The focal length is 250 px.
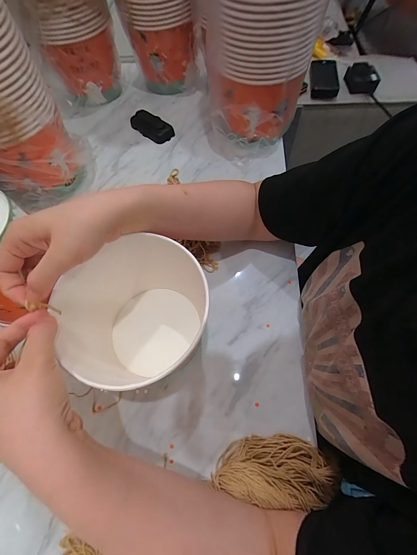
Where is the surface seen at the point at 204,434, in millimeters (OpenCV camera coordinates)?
(-6, 198, 321)

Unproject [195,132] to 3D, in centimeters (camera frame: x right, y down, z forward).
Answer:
(-3.0, -32.4, 56.8)

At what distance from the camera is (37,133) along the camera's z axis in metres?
0.383

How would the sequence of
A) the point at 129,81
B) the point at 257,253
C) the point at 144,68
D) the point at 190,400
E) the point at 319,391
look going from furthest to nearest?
the point at 129,81
the point at 144,68
the point at 257,253
the point at 190,400
the point at 319,391

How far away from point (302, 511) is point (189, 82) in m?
0.815

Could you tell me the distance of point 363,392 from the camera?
246mm

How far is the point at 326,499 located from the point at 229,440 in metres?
0.116

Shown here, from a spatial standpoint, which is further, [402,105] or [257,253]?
[402,105]

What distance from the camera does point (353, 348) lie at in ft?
0.858

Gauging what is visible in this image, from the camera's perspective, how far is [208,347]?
1.198ft

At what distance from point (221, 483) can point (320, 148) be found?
868 mm

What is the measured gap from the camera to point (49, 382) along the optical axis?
188 millimetres

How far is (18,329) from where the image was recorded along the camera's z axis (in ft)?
0.749

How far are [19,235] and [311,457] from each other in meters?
0.379

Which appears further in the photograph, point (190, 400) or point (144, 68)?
point (144, 68)

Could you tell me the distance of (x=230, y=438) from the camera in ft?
1.041

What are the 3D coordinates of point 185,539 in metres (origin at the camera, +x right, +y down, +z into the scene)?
(-0.017, 0.194, 0.188)

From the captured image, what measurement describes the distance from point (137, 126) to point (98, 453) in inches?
24.27

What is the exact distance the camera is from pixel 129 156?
545mm

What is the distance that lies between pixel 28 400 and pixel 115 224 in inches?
6.19

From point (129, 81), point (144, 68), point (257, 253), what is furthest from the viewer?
point (129, 81)

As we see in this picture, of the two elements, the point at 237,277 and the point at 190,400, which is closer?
the point at 190,400

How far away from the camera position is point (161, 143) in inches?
22.10
